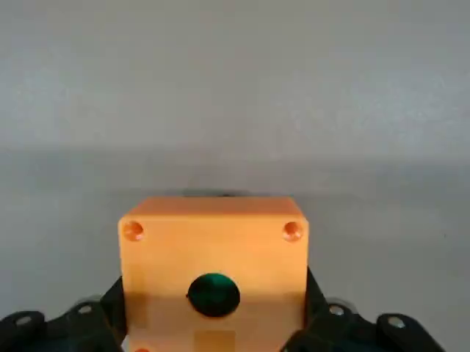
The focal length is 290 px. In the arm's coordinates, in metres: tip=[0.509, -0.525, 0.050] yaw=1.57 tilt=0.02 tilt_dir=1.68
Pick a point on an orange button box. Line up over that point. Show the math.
Orange button box: pixel (213, 257)
Going straight down, the gripper lands at: (221, 272)
Offset right in the picture ≈ -0.001 m
Offset up in the picture ≈ 0.023 m
Picture right, in the arm's axes = (cos(yaw), sin(yaw)) = (cos(1.57), sin(1.57)) = (0.001, 1.000)
Picture up, in the arm's axes = (-sin(yaw), cos(yaw)) = (-1.000, 0.001)
Move = offset right × picture right + offset up × picture up = -0.001 × (0.001, 1.000) + 0.023 × (-1.000, 0.001) = (-0.023, -0.001) m
Goal = tip + move = (0.509, -0.525) + (-0.023, -0.001) = (0.486, -0.526) m
Distance to move = √((-0.023)² + (-0.001)²) = 0.023 m
Lined up already (within 0.02 m)? 0.023 ≥ 0.02, so no
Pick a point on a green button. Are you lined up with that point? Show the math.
Green button: pixel (214, 294)
Going straight down, the gripper lands at: (221, 272)
Offset right in the picture ≈ -0.001 m
Offset up in the picture ≈ 0.005 m (as if seen from straight overhead; perspective puts the point's pixel below the landing spot)
Picture right, in the arm's axes = (cos(yaw), sin(yaw)) = (cos(1.57), sin(1.57)) = (0.001, 1.000)
Picture up, in the arm's axes = (-sin(yaw), cos(yaw)) = (-1.000, 0.001)
Move = offset right × picture right + offset up × picture up = -0.001 × (0.001, 1.000) + 0.005 × (-1.000, 0.001) = (-0.005, -0.001) m
Goal = tip + move = (0.509, -0.525) + (-0.005, -0.001) = (0.504, -0.526) m
Distance to move = √((-0.005)² + (-0.001)²) = 0.005 m
Lined up (within 0.02 m)? 0.005 < 0.02, so yes
